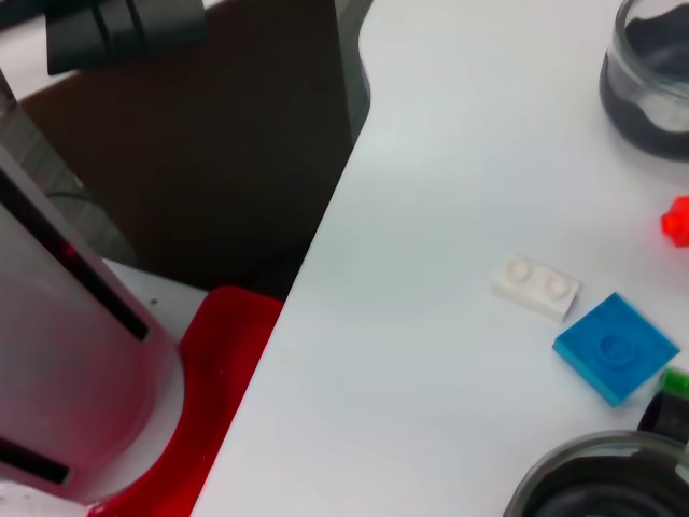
Which vertical rule-of-thirds line is the blue block at 616,347 nearer to: right or left?
right
If the camera rolled a half turn around its lens axis, which side of the image would the blue block at 616,347 be on, right or left?
left
